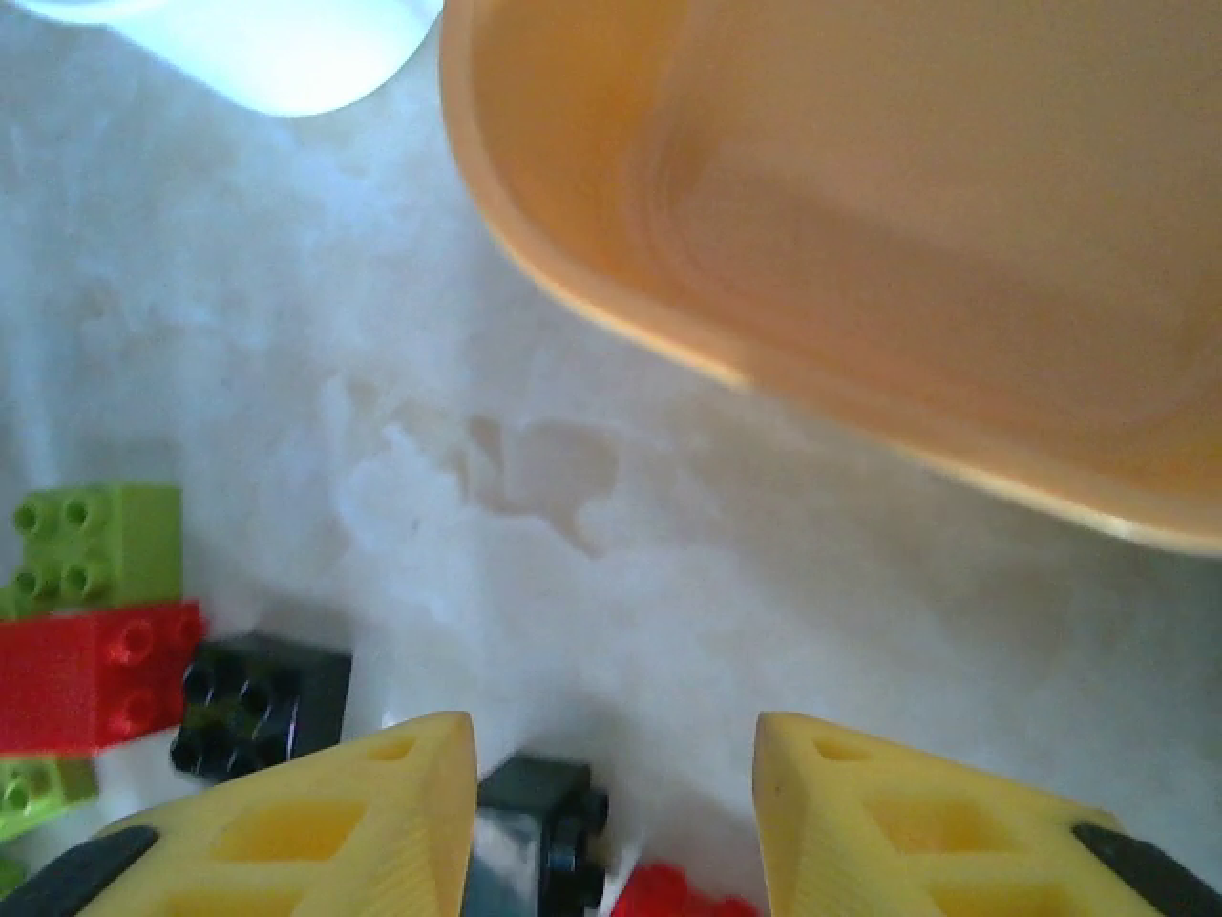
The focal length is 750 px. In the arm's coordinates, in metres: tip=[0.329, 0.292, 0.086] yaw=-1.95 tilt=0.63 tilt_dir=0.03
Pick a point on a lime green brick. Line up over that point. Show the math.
Lime green brick: pixel (104, 543)
Going straight down, the gripper lands at: (707, 666)
Offset right in the image: about -0.146 m
Offset up in the image: about 0.027 m
Image right, in the arm's axes = (cos(yaw), sin(yaw)) = (cos(-1.95), sin(-1.95)) = (-0.370, -0.929)
Image up, in the arm's axes = (-sin(yaw), cos(yaw)) = (0.929, -0.370)
Move = offset right * image right + offset up * image up = -0.146 * (-0.370, -0.929) + 0.027 * (0.929, -0.370) = (0.079, 0.126) m
Goal = tip + move = (0.329, 0.292) + (0.079, 0.126) = (0.408, 0.418) m
Length of the move = sqrt(0.079^2 + 0.126^2) = 0.149 m
Lined up before moving (within 0.02 m)? 0.149 >= 0.02, so no
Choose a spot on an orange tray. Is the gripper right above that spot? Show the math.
Orange tray: pixel (930, 220)
Going straight down, the gripper lands at: (707, 666)
Offset right in the image: about 0.050 m
Offset up in the image: about 0.093 m
Image right, in the arm's axes = (cos(yaw), sin(yaw)) = (cos(-1.95), sin(-1.95)) = (-0.370, -0.929)
Image up, in the arm's axes = (-sin(yaw), cos(yaw)) = (0.929, -0.370)
Move = offset right * image right + offset up * image up = 0.050 * (-0.370, -0.929) + 0.093 * (0.929, -0.370) = (0.068, -0.081) m
Goal = tip + move = (0.329, 0.292) + (0.068, -0.081) = (0.397, 0.211) m
Length of the move = sqrt(0.068^2 + (-0.081)^2) = 0.106 m
Lined up (within 0.02 m)? 0.106 >= 0.02, so no
